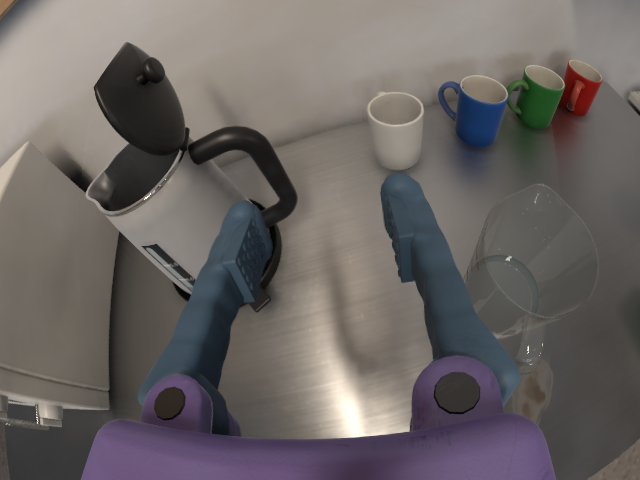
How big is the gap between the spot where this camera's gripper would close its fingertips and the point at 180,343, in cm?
8.1

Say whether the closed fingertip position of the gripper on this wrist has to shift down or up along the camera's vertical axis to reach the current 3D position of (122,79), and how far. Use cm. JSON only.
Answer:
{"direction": "up", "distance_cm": 10.9}

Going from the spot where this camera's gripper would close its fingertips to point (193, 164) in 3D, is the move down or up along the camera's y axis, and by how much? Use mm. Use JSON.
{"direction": "up", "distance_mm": 62}

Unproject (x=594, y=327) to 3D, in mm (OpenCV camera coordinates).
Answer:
(362, 115, 280)

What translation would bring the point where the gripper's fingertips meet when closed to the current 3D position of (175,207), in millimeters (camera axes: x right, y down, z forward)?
(-135, -20, 127)

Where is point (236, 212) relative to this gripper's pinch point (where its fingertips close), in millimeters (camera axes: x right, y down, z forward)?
(-36, -1, -10)

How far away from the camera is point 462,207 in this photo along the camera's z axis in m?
0.405

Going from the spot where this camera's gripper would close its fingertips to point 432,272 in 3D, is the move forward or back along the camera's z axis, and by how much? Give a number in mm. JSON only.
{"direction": "back", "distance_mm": 53}

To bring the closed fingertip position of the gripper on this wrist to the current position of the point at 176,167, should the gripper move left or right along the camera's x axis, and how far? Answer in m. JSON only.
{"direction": "left", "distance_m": 0.130}

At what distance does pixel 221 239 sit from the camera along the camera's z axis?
120 mm

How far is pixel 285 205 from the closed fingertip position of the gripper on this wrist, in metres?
0.235

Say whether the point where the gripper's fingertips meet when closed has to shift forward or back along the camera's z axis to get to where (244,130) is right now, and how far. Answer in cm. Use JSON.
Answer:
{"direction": "forward", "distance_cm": 13.2}

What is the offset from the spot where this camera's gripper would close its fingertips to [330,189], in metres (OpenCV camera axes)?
(0.015, -0.067, 0.330)

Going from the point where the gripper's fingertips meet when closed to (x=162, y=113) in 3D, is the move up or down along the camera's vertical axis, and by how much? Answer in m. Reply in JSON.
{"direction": "up", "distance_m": 0.094}

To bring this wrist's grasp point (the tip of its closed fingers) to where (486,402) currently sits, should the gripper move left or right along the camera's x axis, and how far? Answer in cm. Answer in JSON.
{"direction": "right", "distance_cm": 3.0}

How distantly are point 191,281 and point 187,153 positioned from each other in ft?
0.507

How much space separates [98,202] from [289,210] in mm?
223

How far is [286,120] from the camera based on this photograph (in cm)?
49.6

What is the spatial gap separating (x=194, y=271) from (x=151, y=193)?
0.385 ft

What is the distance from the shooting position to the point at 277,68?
0.407m
